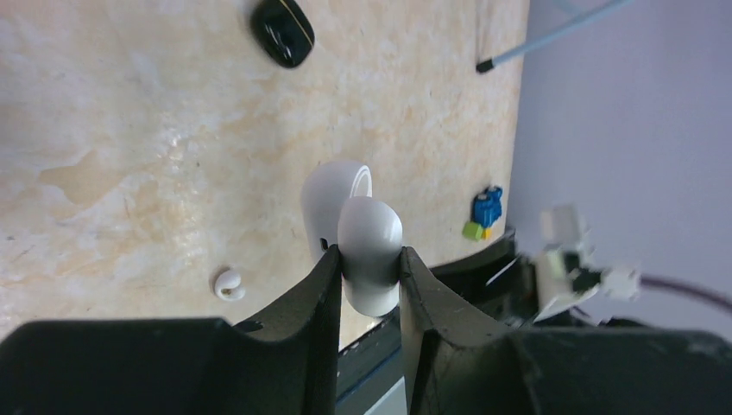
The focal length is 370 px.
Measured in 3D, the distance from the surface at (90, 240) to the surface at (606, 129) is 84.1 cm.
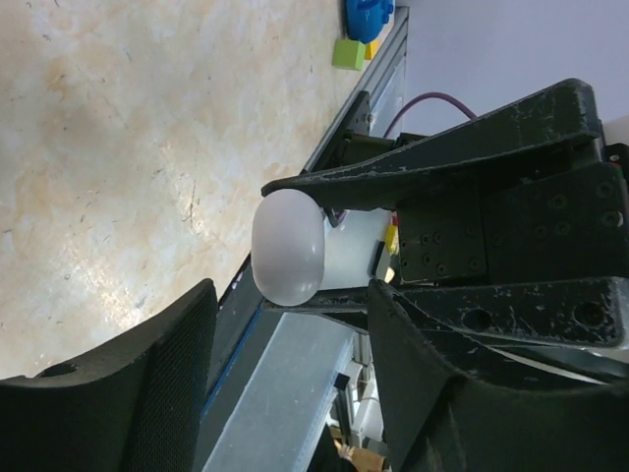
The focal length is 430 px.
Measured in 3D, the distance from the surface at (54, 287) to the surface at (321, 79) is 32.1 cm.
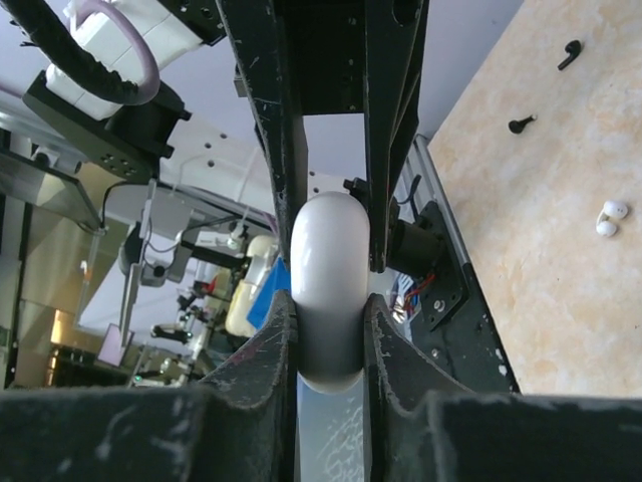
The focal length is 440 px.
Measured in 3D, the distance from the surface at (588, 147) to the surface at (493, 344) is 20.0 cm.
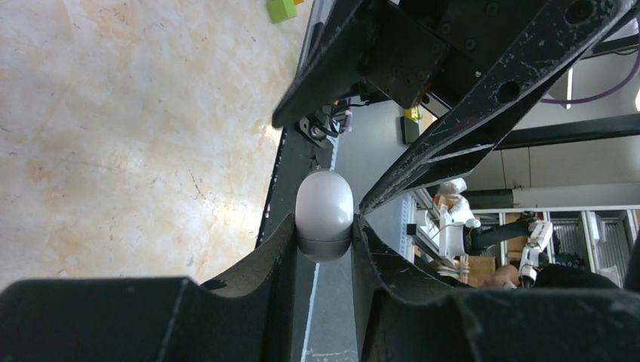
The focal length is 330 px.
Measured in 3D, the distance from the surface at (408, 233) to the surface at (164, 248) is 64.9 cm.
